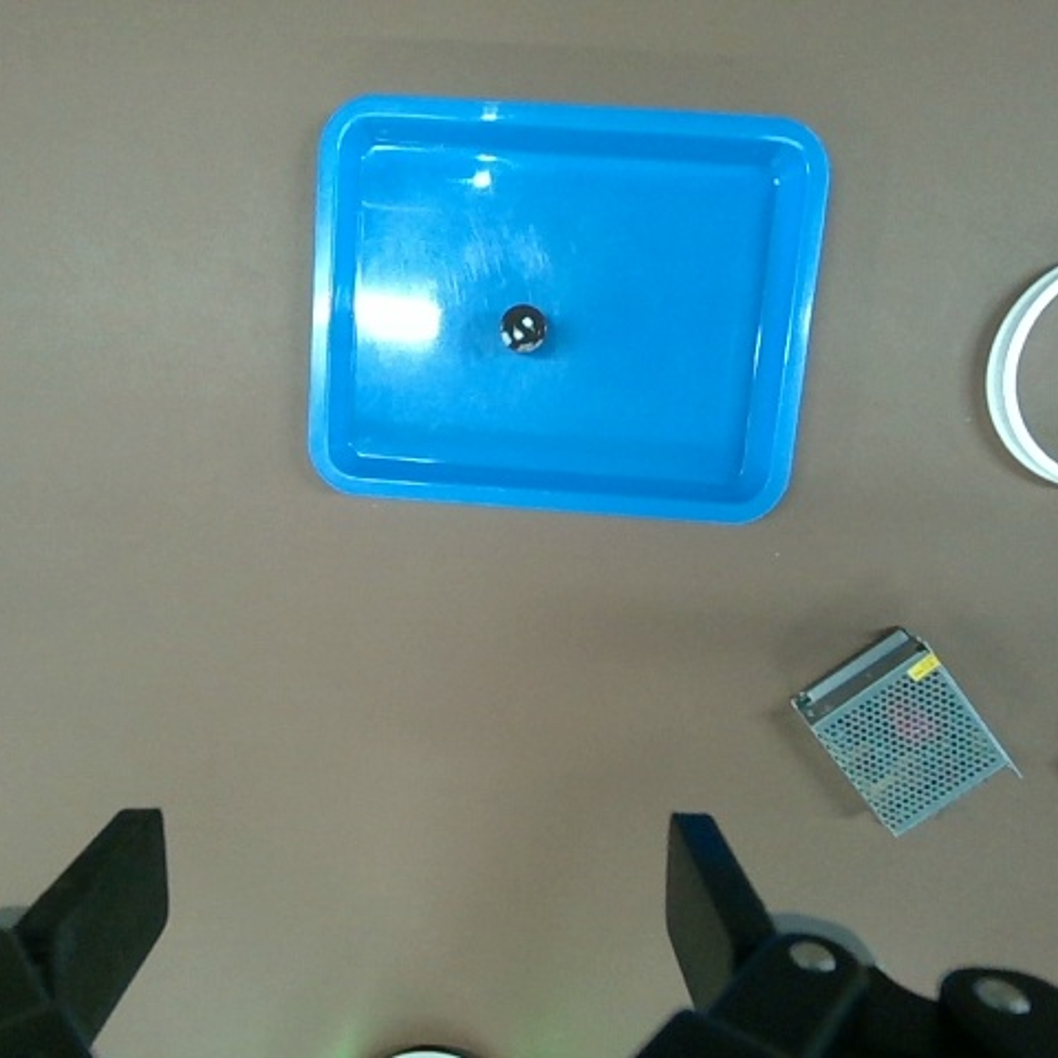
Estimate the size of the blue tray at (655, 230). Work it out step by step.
Actual span ~ 33.2 cm
Edge pixels: (316, 292), (806, 323)
Span in pixels = sqrt((806 - 316)**2 + (323 - 292)**2) = 491 px
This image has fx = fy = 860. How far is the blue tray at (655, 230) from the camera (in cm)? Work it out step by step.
Depth = focal length * actual span / span in pixels = 860 * 33.2 / 491 = 58.2 cm
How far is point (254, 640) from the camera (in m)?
0.657
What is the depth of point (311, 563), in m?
0.643
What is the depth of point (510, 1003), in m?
0.705
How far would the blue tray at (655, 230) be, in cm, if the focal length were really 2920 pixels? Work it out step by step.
Depth = focal length * actual span / span in pixels = 2920 * 33.2 / 491 = 197.4 cm
